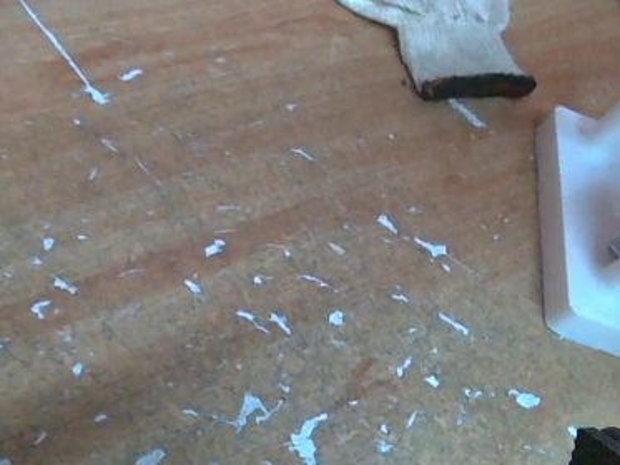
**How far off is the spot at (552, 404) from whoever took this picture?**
243 mm

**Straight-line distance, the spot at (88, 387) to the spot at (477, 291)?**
151 mm

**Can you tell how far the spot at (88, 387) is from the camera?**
186 mm

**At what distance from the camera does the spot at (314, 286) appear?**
234 mm

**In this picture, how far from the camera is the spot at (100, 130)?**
238 mm

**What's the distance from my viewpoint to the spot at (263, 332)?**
217 mm

